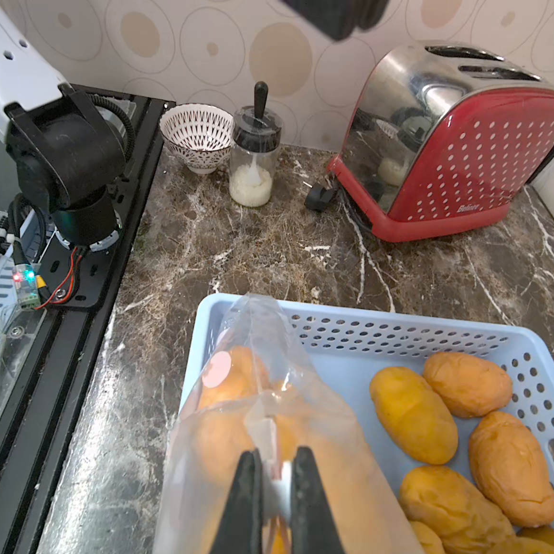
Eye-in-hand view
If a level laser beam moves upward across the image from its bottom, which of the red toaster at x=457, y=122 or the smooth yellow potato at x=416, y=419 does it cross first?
the smooth yellow potato
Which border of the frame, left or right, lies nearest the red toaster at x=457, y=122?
right
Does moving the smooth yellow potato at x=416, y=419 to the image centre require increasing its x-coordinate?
no
